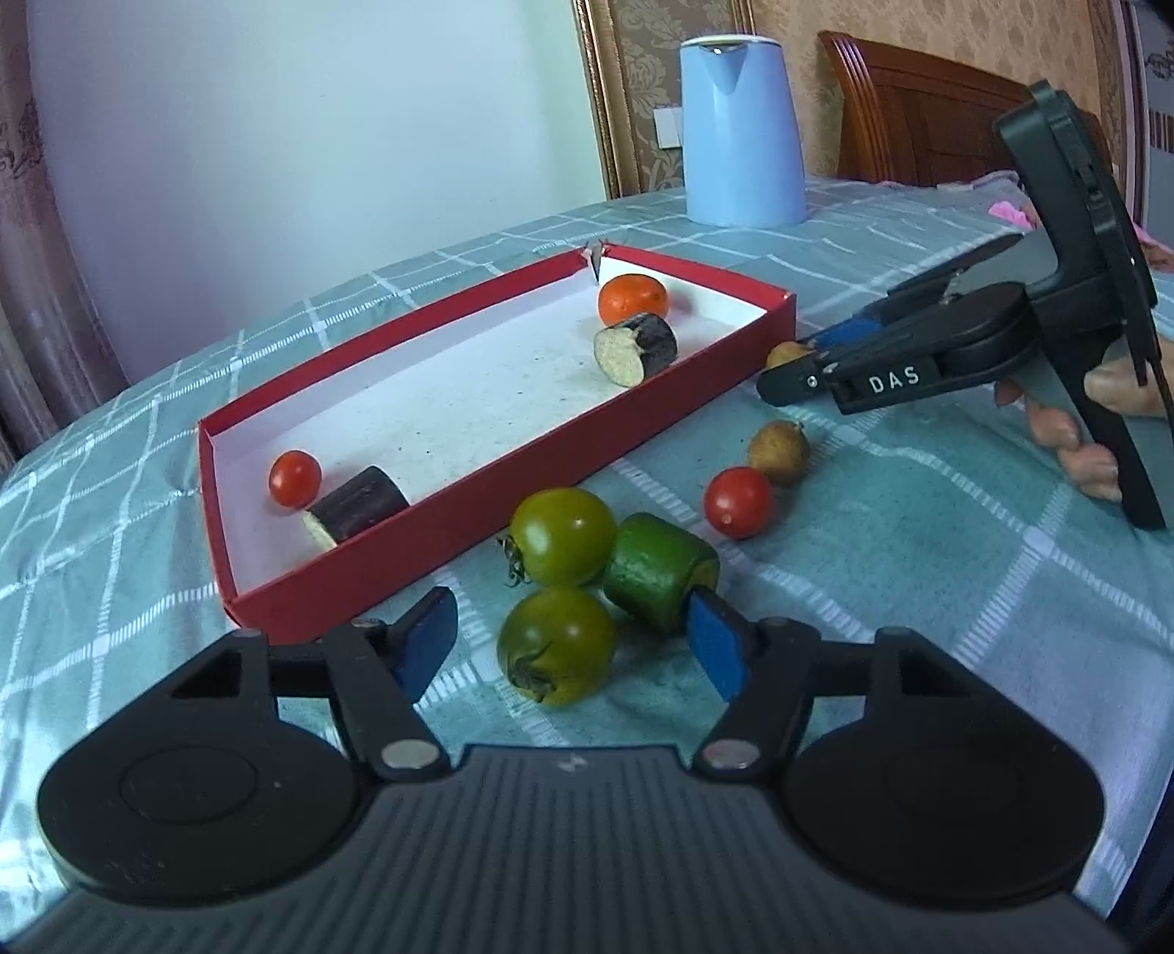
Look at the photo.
From the camera's viewpoint, should the blue kettle be moved right or left to close the sideways gap to the green tomato @ x=556, y=641?

Left

Which way would a fan aimed from the green tomato @ x=556, y=641 at the red cherry tomato @ x=739, y=498 push the air, right or left as seen by the camera?

Right

Treating the picture as a map oriented with south at the top, which is further south: the red cherry tomato @ x=739, y=498 or the blue kettle?

The blue kettle

If you crop this photo from the bottom edge upward, is the blue kettle the last of the two to be cut away, compared with the green tomato @ x=556, y=641?

Yes

